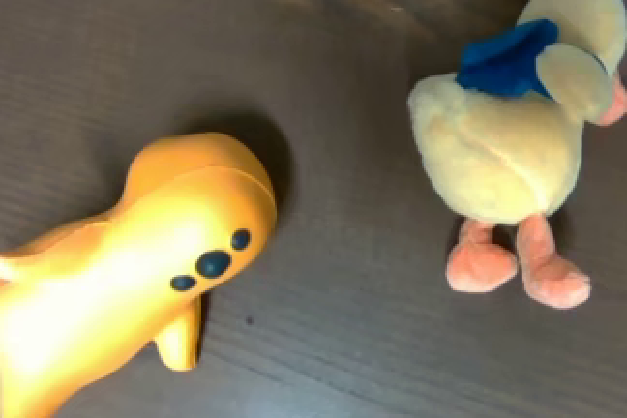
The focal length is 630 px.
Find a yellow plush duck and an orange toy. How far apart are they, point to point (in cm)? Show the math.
Yellow plush duck: at (500, 113), depth: about 24.4 cm
Orange toy: at (88, 295), depth: about 24.0 cm
Gap across the image: about 17.3 cm
Depth gap = 24.4 - 24.0 = 0.4 cm
Straight-line distance = sqrt(gap across the image^2 + depth gap^2) = sqrt(17.3^2 + 0.4^2) = 17.3 cm
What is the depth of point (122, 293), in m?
0.243
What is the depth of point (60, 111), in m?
0.302
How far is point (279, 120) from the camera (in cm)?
30.3
